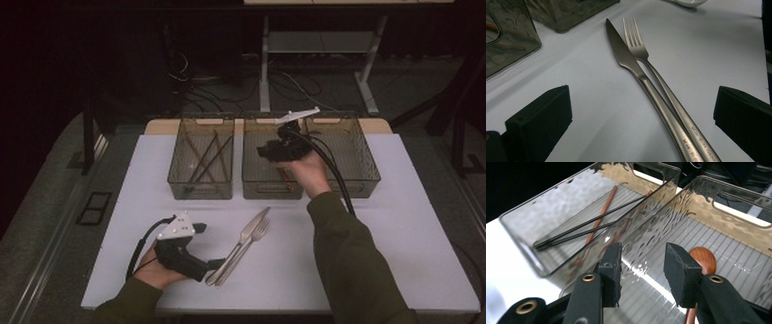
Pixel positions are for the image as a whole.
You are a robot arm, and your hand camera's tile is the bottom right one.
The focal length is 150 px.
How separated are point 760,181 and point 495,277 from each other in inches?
70.50

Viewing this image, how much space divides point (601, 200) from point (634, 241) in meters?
0.190

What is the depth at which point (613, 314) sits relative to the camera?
193 mm

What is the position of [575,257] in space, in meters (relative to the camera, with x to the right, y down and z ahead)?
(-0.060, 0.016, 0.164)

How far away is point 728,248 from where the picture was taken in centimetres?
22.9

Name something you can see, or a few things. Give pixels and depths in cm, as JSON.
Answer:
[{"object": "wooden spoon", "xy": [702, 260], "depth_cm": 20.8}]

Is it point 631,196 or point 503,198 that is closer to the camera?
point 631,196

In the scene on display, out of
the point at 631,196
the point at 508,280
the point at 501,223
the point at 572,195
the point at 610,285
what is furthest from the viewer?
the point at 631,196

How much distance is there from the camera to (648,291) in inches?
8.10

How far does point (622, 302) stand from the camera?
20.1 cm

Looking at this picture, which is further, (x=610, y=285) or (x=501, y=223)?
(x=501, y=223)

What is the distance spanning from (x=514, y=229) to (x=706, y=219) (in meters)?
0.333

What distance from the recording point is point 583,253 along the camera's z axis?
170mm

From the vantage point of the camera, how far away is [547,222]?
0.282 meters

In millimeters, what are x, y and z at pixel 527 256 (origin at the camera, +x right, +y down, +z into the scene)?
(-122, 17, 175)

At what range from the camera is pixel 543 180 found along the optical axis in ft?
1.648

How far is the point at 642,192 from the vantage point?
13.21 inches

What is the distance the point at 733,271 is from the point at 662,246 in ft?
0.348
